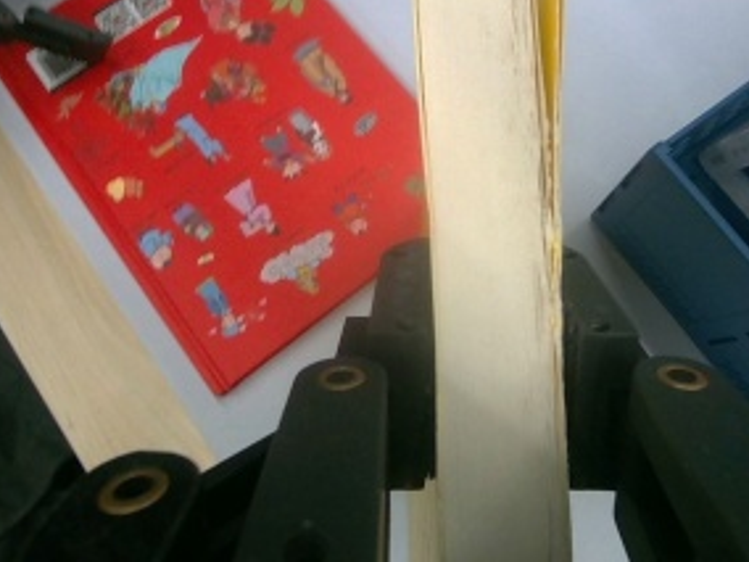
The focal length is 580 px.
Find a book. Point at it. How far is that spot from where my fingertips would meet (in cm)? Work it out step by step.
Where the fingertips would meet: at (469, 279), depth ≈ 11.2 cm
Book: at (233, 138), depth ≈ 31.0 cm
Ahead = object depth − fingertip depth = 31.0 − 11.2 = 19.8 cm
Right of the fingertips ≈ -11.2 cm
Down from the fingertips ≈ -6.5 cm
Total distance = √(ahead² + right² + down²) = √(19.8² + (-11.2)² + (-6.5)²) = 23.7 cm
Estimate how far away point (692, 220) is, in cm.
22.5
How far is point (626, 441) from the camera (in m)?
0.075
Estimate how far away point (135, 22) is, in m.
0.329
